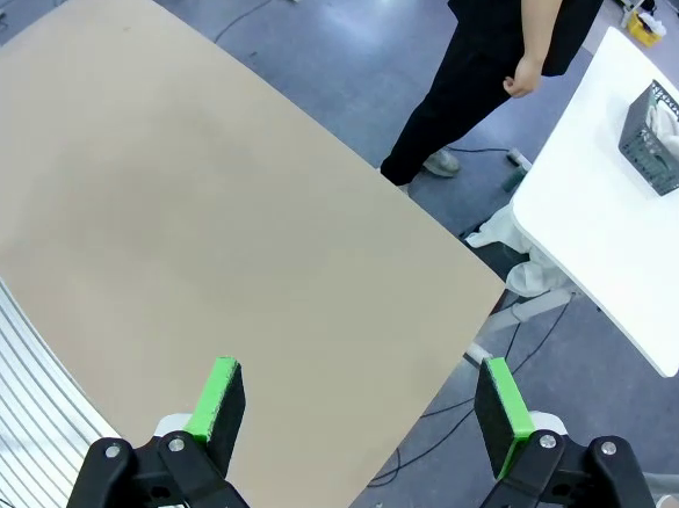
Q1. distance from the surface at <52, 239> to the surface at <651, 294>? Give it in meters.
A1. 1.223

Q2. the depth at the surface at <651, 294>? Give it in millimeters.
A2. 790

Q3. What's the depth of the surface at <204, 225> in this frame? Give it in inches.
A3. 25.2

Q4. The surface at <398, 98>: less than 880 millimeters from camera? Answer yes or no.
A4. no

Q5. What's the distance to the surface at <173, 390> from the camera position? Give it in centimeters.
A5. 54.7

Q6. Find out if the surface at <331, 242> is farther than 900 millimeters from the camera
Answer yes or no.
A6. no

